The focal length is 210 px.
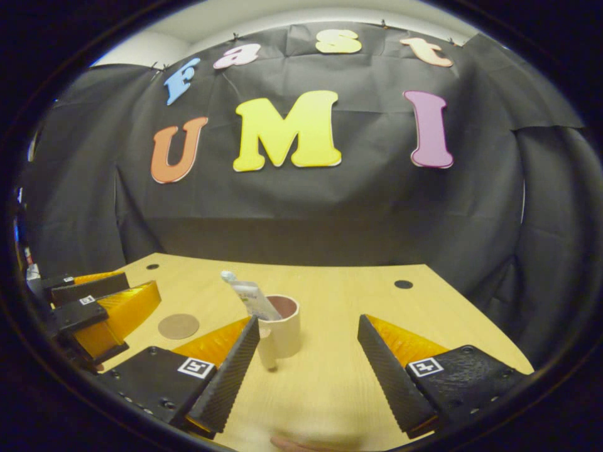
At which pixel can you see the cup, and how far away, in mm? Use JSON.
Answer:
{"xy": [283, 326], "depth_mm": 243}

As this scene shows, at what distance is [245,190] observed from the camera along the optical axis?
632mm

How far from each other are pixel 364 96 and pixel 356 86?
5.8cm

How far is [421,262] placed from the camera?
0.585 m

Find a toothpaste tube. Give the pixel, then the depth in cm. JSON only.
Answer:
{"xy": [249, 296], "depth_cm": 22.0}

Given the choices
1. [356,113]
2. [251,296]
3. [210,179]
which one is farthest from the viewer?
[210,179]

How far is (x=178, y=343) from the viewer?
0.259 m

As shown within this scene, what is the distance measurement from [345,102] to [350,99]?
23mm

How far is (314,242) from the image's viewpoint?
632 millimetres

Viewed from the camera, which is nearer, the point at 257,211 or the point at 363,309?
the point at 363,309

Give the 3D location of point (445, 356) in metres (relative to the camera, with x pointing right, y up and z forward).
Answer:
(0.067, -0.070, 0.055)

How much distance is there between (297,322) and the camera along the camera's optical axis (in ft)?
0.863

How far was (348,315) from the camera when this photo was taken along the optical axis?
14.76 inches

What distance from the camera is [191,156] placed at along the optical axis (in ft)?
2.156

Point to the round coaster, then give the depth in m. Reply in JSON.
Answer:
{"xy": [178, 326], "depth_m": 0.311}

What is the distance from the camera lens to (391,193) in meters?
0.550

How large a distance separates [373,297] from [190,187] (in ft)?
2.403

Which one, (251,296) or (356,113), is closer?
(251,296)

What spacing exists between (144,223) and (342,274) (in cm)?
88.5

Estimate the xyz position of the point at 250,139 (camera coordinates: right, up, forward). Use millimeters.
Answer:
(-176, 331, 610)
